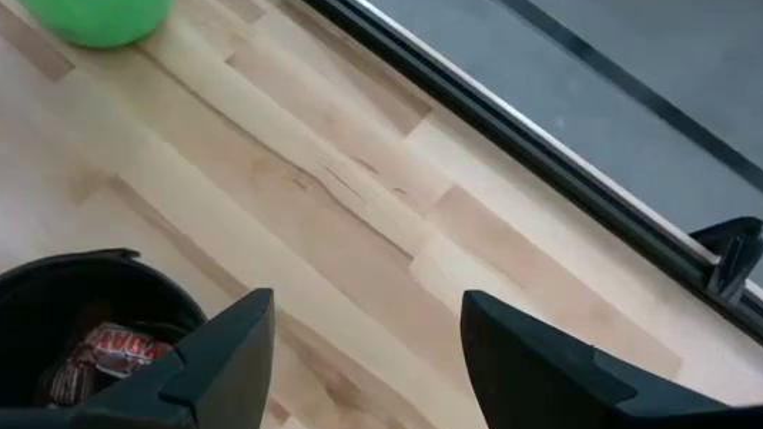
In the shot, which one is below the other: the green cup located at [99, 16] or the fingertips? The fingertips
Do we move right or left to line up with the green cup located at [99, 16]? Left
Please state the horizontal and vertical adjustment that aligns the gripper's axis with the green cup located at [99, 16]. Left 0.186 metres; up 0.088 metres
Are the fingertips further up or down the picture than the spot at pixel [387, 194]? Down
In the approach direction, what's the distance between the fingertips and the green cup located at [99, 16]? 0.279 metres
